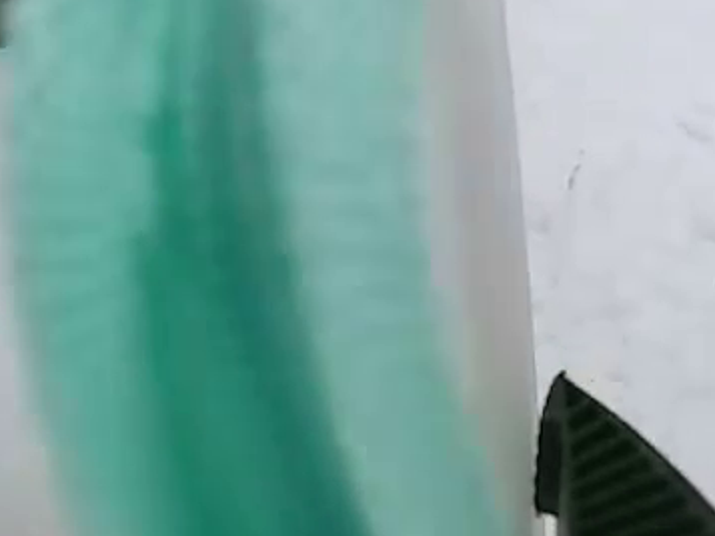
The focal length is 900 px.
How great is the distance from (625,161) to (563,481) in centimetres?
22.3

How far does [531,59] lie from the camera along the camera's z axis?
15.91 inches

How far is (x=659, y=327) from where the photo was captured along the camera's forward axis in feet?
0.97

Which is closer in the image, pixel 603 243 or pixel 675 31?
pixel 603 243

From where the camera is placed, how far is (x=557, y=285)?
315mm

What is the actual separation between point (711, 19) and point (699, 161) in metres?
0.10

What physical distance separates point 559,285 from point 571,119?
0.305 feet

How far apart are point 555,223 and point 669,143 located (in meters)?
0.07

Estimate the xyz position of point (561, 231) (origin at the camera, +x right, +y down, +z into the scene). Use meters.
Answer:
(0.076, -0.014, 0.332)

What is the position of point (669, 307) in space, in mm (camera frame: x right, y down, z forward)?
(105, 13, 301)

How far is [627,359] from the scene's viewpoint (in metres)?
0.29

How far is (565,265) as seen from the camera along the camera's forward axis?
1.052 ft

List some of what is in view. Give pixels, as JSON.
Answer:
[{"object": "green zipper", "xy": [219, 243]}, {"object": "pouch", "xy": [257, 265]}]

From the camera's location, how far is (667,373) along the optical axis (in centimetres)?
28.5

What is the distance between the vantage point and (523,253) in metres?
0.33

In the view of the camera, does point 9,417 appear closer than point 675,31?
Yes

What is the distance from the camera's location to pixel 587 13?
1.398ft
